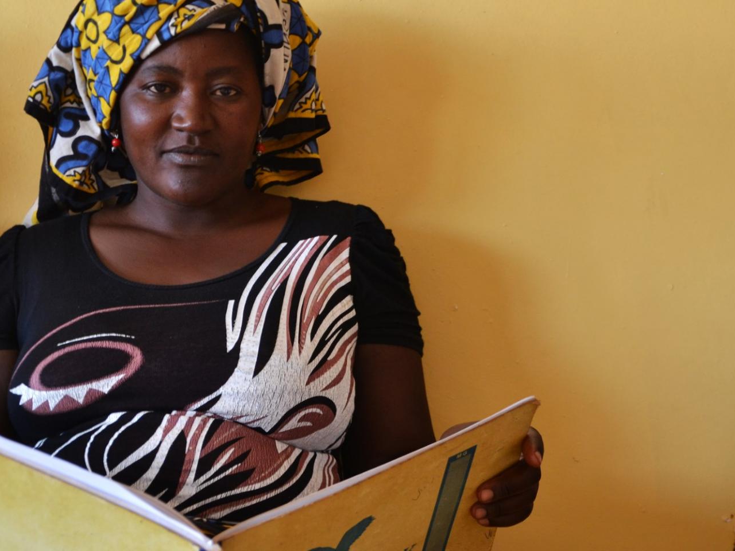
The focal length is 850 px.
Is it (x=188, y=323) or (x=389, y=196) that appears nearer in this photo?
(x=188, y=323)

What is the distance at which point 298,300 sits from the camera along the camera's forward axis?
3.83ft

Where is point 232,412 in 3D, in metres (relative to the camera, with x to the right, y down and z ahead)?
(-0.17, 0.18, 1.10)

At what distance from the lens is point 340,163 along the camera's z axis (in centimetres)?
142

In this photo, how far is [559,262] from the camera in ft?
4.62

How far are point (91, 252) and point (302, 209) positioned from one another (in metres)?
0.31

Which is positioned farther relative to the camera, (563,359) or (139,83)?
(563,359)

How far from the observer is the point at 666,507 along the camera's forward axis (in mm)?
1427

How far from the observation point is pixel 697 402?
143cm

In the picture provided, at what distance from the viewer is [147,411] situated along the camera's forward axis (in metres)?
1.09

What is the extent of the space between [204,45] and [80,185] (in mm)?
307

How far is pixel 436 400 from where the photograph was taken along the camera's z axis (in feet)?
4.65

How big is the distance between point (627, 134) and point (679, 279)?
10.1 inches

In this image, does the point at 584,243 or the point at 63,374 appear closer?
the point at 63,374

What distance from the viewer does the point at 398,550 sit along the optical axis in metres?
0.90

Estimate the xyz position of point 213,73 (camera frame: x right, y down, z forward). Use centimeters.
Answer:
(-21, -27, 115)

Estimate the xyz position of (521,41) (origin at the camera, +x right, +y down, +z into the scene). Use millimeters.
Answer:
(253, -384, 1392)

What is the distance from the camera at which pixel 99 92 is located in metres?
1.17

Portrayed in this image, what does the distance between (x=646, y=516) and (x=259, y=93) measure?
0.94 meters

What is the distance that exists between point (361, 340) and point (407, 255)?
0.74ft

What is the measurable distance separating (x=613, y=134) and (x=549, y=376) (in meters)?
0.42
